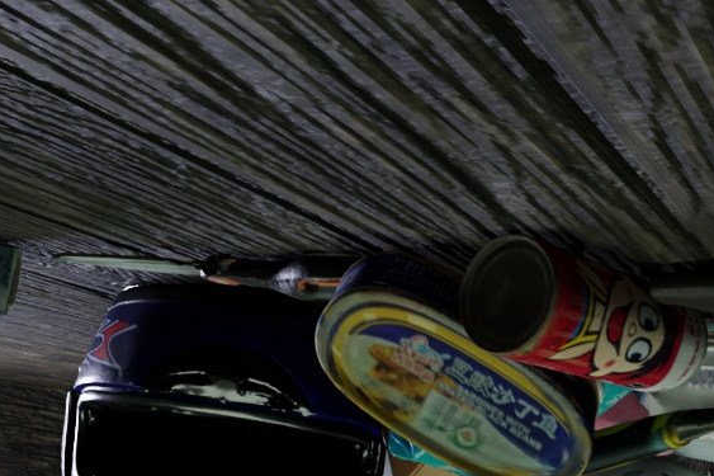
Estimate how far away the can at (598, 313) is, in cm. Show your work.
Endpoints: (462, 279), (701, 359)
Real size: about 11.7 cm
Apparent size = sqrt((701 - 462)^2 + (359 - 279)^2) = 252 px
Focal length: about 1160 px
Depth = focal length * real size / apparent size = 1160 * 11.7 / 252 = 53.9 cm
